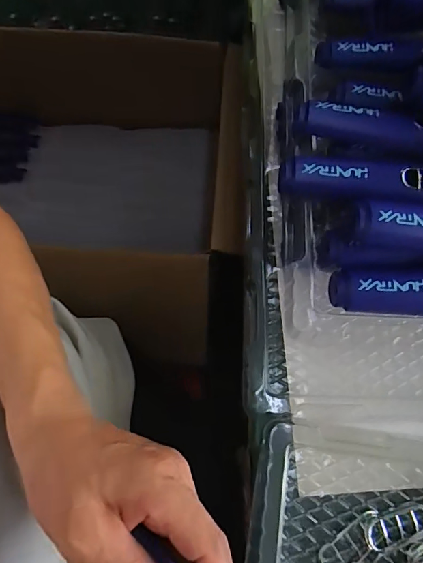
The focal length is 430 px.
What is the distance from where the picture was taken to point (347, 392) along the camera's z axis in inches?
13.50

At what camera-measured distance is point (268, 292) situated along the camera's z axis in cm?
37.3

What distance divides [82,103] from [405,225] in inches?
27.57

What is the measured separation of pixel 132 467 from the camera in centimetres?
24.0

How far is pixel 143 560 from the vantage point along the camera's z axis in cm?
23.2

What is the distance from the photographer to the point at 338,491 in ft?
1.055

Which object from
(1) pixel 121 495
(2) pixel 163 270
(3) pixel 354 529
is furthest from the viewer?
(2) pixel 163 270

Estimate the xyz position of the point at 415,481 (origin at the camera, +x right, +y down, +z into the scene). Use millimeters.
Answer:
(154, 150, 321)

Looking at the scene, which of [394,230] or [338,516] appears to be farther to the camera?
[338,516]

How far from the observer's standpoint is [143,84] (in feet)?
2.412

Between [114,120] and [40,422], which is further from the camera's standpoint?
[114,120]

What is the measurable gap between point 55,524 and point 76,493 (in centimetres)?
1.7

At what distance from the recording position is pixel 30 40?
2.227 ft

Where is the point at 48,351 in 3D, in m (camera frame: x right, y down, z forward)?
(-0.111, 0.047, 0.307)

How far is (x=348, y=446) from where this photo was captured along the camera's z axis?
1.067 feet

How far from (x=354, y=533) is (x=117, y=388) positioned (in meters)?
0.248

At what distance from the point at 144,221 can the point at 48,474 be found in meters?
0.545

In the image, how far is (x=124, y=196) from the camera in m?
0.764

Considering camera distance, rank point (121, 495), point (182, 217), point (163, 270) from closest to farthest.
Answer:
point (121, 495)
point (163, 270)
point (182, 217)

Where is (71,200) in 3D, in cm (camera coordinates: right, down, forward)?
(-24.8, -14.8, 78.0)

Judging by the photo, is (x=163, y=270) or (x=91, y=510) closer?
(x=91, y=510)

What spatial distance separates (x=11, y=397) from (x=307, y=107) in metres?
0.285

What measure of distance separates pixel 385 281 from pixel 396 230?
0.035 meters
